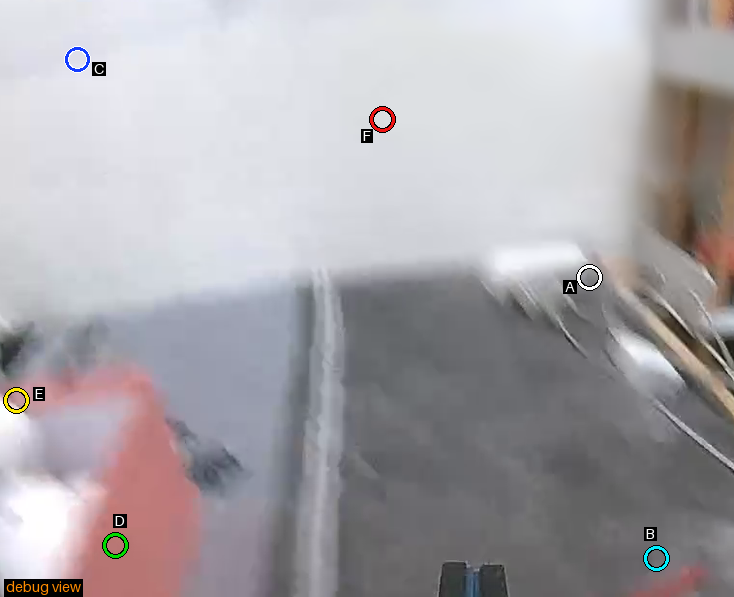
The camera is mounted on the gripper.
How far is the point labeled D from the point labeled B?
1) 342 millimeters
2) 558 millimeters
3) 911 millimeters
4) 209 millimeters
1
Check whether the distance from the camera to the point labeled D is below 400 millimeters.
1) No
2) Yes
2
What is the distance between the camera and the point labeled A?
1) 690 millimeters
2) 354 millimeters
1
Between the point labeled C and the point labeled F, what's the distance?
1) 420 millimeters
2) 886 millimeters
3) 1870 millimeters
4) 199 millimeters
1
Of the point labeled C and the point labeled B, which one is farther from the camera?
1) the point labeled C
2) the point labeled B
1
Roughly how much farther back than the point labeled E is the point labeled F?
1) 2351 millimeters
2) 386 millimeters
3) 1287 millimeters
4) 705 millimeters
2
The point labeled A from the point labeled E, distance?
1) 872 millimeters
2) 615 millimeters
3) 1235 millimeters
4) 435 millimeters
2
